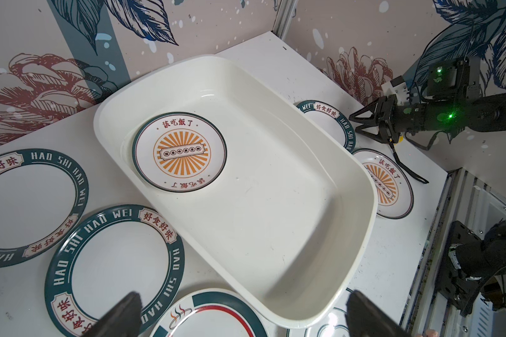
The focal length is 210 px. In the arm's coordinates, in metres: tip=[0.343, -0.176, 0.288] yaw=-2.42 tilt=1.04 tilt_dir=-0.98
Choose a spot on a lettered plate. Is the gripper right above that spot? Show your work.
Lettered plate: pixel (208, 336)
Spot straight below the gripper: (206, 313)
Offset right in the image: about 0.006 m
Offset up in the image: about -0.027 m
Image right, in the arm's axes = (cos(yaw), sin(yaw)) = (cos(-2.42), sin(-2.42)) = (-0.751, -0.661)
Image up, in the arm's axes = (-sin(yaw), cos(yaw)) = (0.661, -0.751)
Move = offset right * image right + offset up * image up = 0.006 * (-0.751, -0.661) + (-0.027) * (0.661, -0.751) = (-0.022, 0.016) m
Goal = tip + move = (0.343, -0.176) + (-0.022, 0.016) = (0.321, -0.160) m
Distance to move = sqrt((-0.022)^2 + 0.016^2) = 0.027 m
Lined up (within 0.02 m)? 0.027 >= 0.02, so no
